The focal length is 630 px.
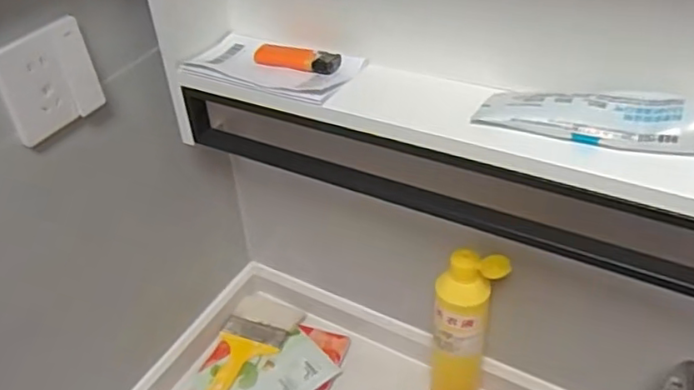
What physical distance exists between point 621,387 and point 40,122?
721mm

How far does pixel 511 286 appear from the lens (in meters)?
0.869

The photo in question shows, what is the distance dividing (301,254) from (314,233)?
0.132 ft

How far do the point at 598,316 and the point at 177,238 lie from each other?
0.535 metres

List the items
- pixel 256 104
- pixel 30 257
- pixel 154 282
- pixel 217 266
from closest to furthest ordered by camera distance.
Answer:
pixel 256 104, pixel 30 257, pixel 154 282, pixel 217 266

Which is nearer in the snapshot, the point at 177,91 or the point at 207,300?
the point at 177,91

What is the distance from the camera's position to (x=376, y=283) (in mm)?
890

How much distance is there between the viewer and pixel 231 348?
2.692 feet

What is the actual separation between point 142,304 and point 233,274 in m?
0.163

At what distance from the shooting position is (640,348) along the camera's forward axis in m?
0.798

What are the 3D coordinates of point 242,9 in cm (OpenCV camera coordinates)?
(-10.9, -19.0, 62.9)

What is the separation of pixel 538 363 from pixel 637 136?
0.487m

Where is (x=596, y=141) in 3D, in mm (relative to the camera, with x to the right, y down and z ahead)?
(170, -38, 454)

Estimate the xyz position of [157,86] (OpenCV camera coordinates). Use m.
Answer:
(-0.198, -0.113, 0.630)

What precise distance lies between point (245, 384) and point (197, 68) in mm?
408

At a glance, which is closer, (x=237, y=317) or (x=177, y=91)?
(x=177, y=91)

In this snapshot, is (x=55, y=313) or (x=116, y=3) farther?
(x=55, y=313)

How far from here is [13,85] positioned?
48.4 cm

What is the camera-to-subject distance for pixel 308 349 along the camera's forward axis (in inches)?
31.83

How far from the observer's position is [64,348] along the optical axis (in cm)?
67.0

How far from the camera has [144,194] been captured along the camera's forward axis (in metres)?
0.686

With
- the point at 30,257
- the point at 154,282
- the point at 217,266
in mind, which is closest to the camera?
the point at 30,257

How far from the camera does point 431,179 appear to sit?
2.262 feet
